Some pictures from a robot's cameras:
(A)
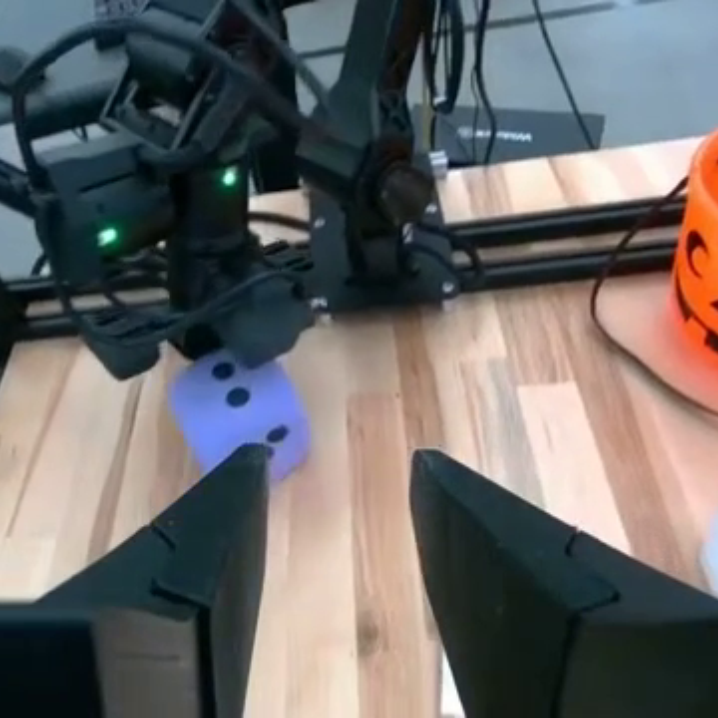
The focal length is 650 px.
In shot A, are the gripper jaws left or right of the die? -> right
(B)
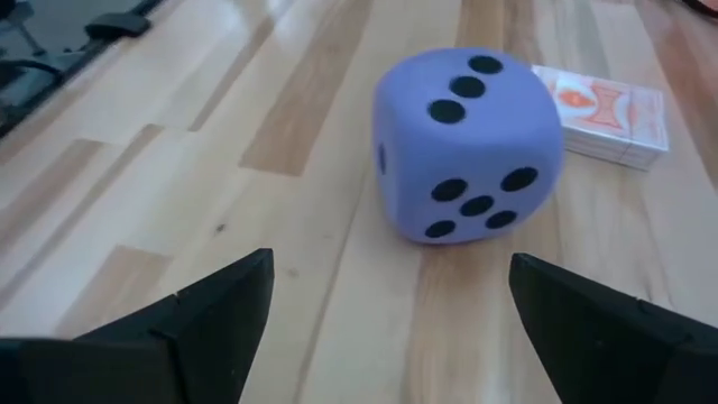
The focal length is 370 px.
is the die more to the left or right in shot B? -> right
